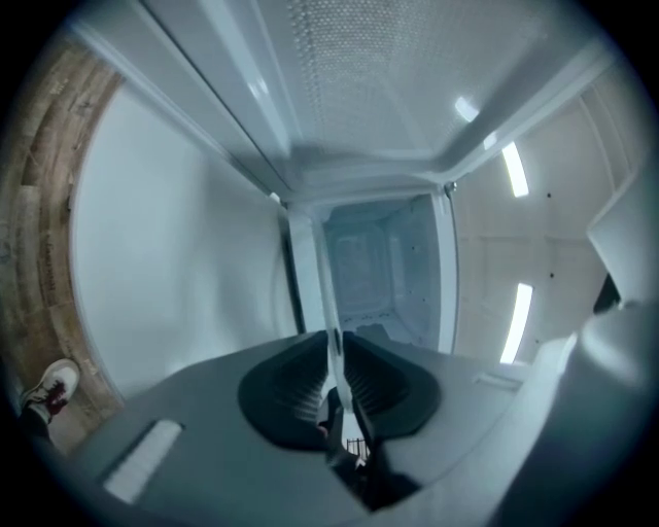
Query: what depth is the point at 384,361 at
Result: Roughly 2.6 in
